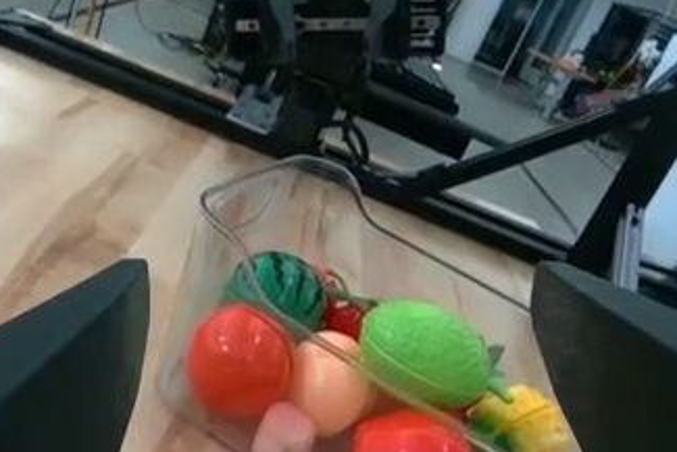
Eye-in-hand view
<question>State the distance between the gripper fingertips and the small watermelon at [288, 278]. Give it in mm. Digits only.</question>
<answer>221</answer>
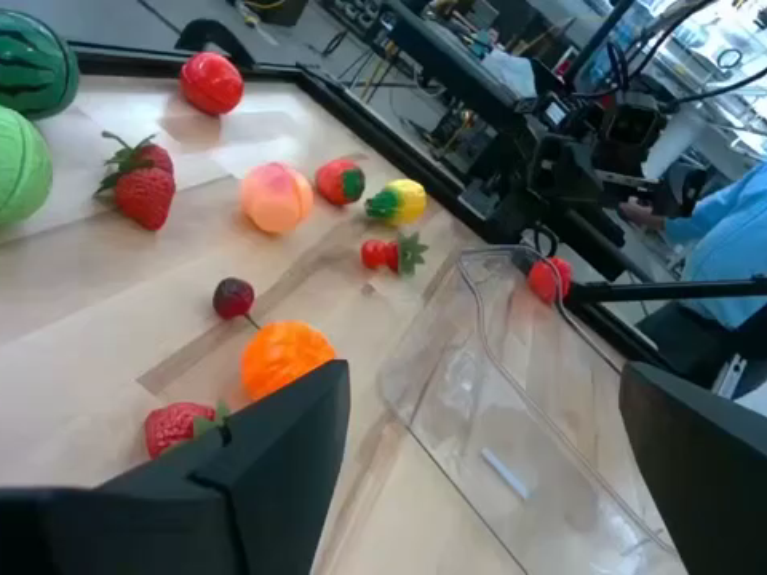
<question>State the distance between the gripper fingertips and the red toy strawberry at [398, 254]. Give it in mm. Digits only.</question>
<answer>306</answer>
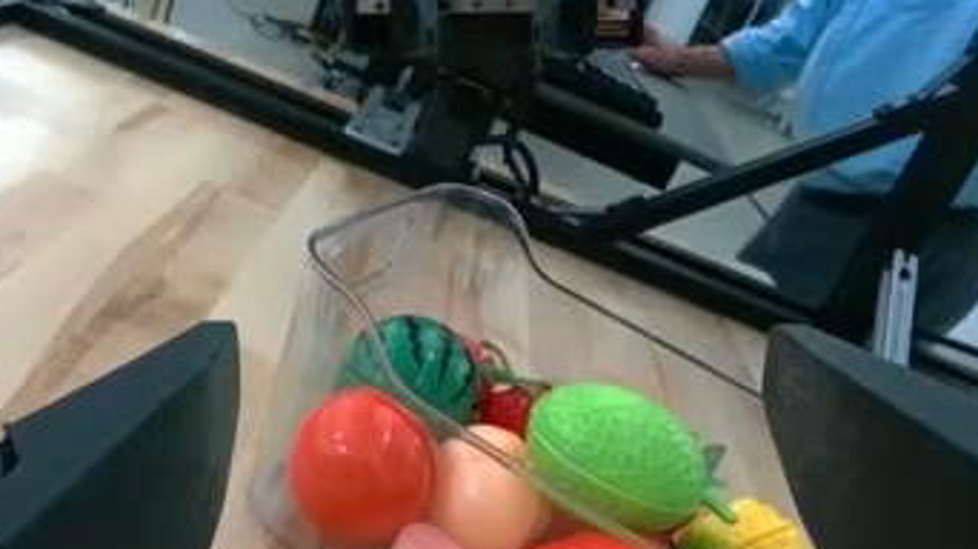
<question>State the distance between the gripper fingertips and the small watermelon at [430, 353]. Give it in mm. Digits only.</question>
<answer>226</answer>
